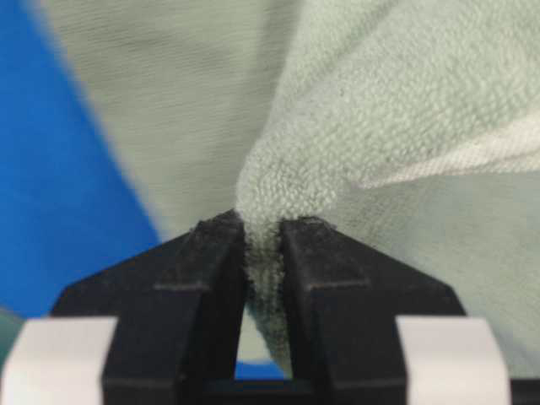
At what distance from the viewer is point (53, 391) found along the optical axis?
8.6 cm

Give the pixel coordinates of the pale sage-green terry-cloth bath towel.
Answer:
[380, 110]

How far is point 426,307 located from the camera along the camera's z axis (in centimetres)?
10.0

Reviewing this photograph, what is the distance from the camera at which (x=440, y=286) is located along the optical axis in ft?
0.35

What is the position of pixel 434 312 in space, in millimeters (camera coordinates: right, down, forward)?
(31, 21, 97)

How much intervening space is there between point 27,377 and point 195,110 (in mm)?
150

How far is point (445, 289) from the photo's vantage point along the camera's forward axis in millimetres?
106

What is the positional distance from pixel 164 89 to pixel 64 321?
0.14m

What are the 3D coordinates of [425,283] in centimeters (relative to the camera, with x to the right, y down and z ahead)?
(3.4, 1.7, 11.0)

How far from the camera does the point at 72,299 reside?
10.6 cm

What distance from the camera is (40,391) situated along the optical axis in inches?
3.49

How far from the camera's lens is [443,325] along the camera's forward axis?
95 mm

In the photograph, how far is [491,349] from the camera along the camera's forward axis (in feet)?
0.30

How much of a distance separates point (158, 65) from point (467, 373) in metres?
0.17
